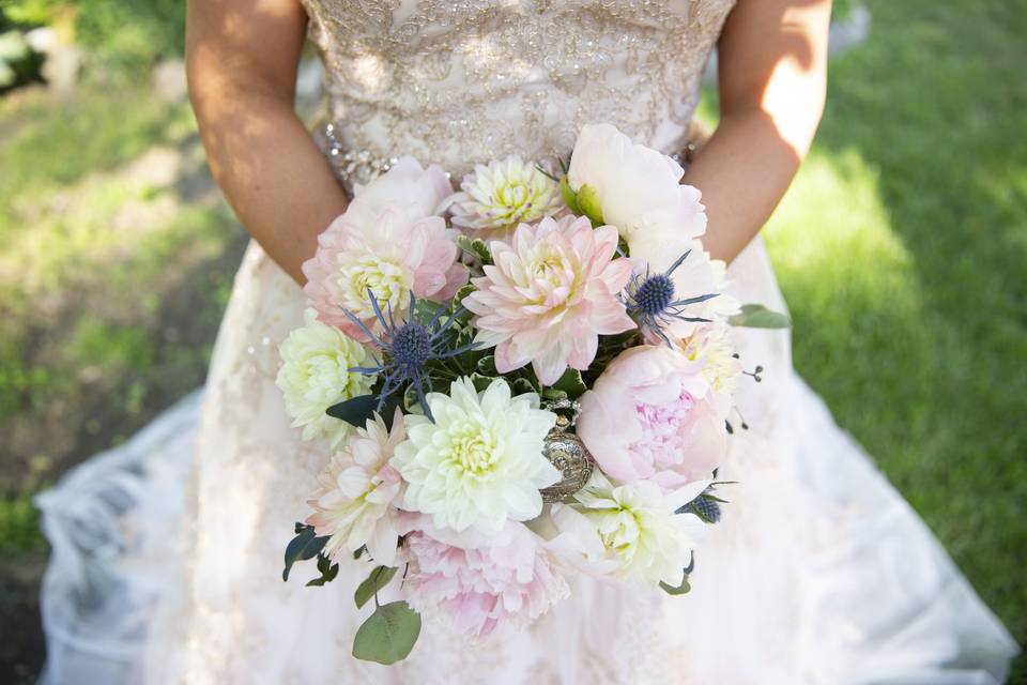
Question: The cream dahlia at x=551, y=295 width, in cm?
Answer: about 10.7 cm

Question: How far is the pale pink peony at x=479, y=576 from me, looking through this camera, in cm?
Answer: about 68.4 cm

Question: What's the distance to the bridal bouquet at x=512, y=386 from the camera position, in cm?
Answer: about 71.2 cm

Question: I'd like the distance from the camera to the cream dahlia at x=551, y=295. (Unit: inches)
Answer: about 26.1 in

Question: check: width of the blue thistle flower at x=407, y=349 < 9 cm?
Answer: yes

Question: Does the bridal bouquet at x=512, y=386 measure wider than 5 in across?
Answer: yes

